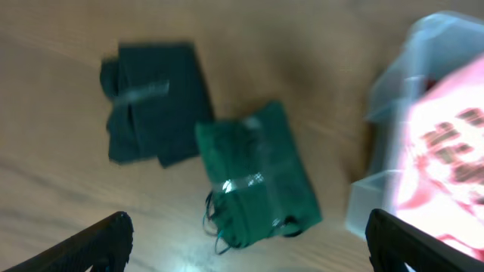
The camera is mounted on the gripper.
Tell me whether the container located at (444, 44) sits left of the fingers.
no
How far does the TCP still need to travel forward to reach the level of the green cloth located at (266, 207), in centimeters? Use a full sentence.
The green cloth located at (266, 207) lies ahead of the gripper tips, along the gripper axis, by 16.3 centimeters.
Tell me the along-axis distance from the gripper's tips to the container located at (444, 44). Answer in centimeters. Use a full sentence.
Projected onto the approach axis, the distance from the fingertips to the container located at (444, 44) comes to 23.6 centimeters.
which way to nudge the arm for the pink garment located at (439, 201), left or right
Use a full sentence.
To line up with the pink garment located at (439, 201), the gripper must shift right.
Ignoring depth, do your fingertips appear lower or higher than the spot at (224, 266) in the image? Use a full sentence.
The fingertips are higher in the image.
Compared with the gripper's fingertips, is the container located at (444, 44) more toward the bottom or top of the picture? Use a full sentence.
The container located at (444, 44) is closer to the top edge than the gripper's fingertips.
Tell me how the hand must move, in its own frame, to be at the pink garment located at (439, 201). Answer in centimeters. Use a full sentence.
The gripper should go 18.4 centimeters right, 8.3 centimeters down and 10.7 centimeters forward.
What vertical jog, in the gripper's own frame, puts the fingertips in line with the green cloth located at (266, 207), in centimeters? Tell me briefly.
It's 14.0 centimeters down.
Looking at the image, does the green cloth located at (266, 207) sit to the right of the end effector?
yes
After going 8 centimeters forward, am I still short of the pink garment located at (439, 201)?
yes
